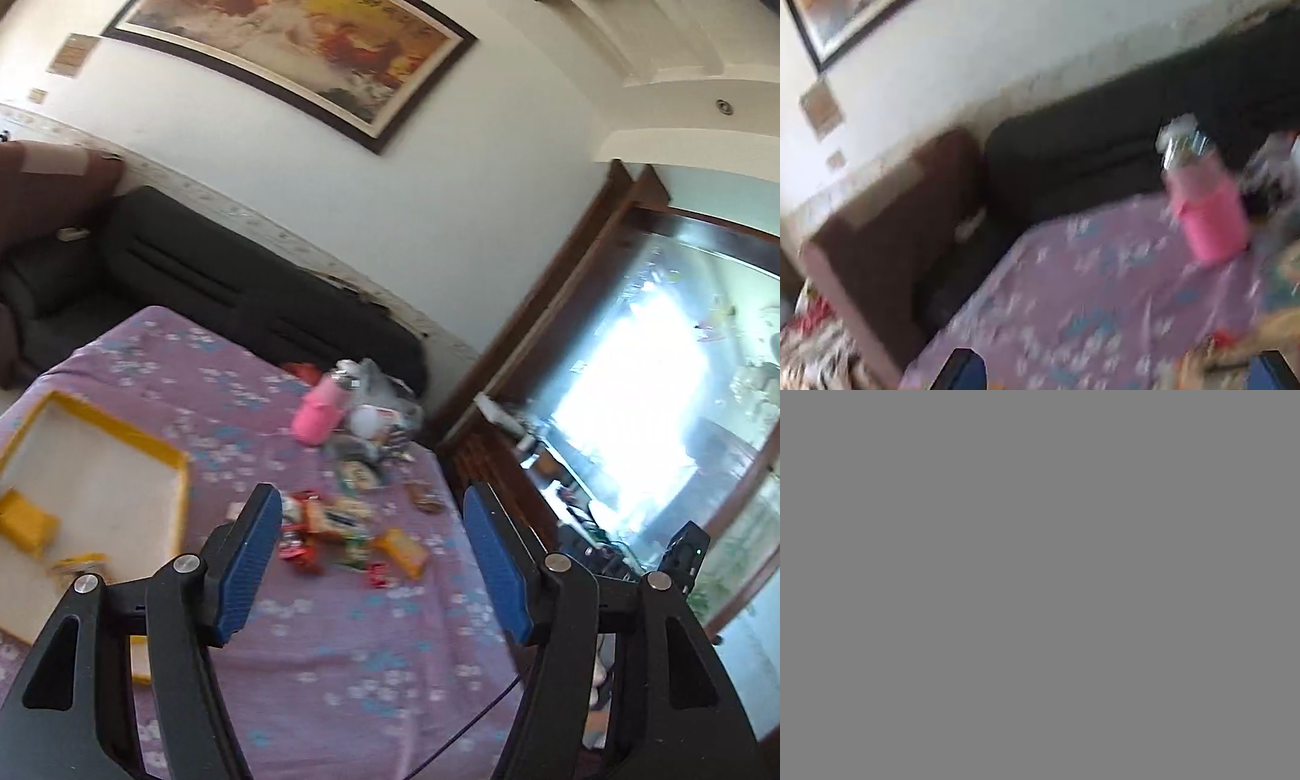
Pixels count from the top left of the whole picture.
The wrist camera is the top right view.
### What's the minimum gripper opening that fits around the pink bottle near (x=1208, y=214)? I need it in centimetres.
About 8.9 centimetres.

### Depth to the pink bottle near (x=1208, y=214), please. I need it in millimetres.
About 608 millimetres.

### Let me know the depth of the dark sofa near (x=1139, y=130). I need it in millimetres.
About 1726 millimetres.

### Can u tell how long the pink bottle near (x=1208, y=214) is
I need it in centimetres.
About 19.8 centimetres.

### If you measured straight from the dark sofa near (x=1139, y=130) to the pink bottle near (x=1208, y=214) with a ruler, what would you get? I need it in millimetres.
About 1168 millimetres.

